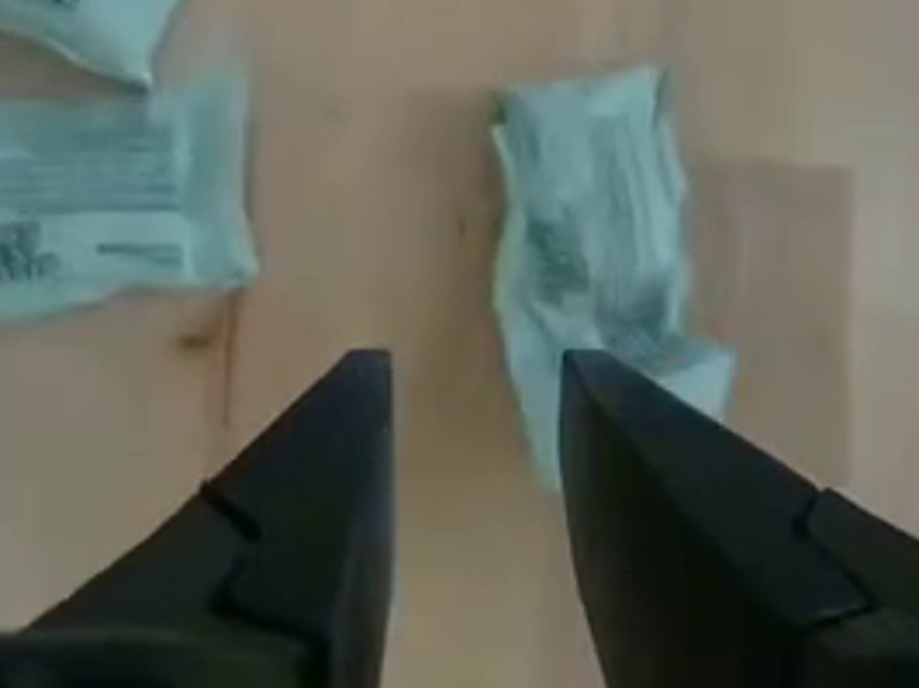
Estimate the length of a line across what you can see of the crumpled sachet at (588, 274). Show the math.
True span ≈ 2.9 cm
Endpoints: (493, 299), (687, 250)
Apparent span = √((687 − 493)² + (299 − 250)²) = 200 px
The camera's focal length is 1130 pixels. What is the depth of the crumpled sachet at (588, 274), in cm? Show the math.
Depth = focal length × true span ÷ apparent span = 1130 × 2.9 ÷ 200 = 16.4 cm
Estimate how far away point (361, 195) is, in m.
0.15
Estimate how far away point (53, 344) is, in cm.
14.4
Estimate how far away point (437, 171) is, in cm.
15.5
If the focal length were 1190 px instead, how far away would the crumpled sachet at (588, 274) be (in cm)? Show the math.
Depth = focal length × true span ÷ apparent span = 1190 × 2.9 ÷ 200 = 17.3 cm
